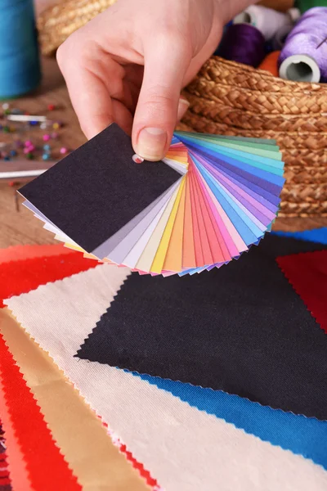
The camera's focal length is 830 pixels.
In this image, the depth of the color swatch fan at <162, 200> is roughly 40 cm.
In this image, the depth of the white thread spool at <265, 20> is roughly 58 cm.
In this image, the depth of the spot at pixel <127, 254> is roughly 38 cm.
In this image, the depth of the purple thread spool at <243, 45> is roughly 55 cm.
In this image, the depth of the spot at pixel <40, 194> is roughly 39 cm.
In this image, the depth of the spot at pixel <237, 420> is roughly 39 cm.
